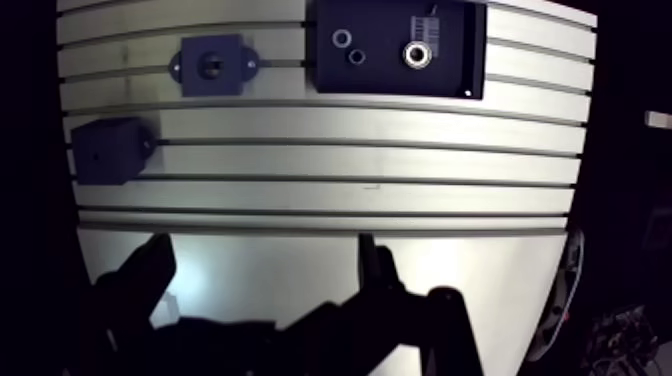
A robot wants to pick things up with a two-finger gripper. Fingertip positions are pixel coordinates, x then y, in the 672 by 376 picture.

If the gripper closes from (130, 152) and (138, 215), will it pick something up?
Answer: No

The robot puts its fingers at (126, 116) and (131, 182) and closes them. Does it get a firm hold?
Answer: Yes

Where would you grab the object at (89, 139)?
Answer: [[117, 116], [133, 181]]

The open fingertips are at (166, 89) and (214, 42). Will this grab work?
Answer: No

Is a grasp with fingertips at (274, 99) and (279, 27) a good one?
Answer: No

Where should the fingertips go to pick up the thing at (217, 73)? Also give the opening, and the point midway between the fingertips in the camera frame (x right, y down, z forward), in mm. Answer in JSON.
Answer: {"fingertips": [[222, 30], [222, 100]], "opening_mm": 90, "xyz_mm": [-137, -166, 444]}

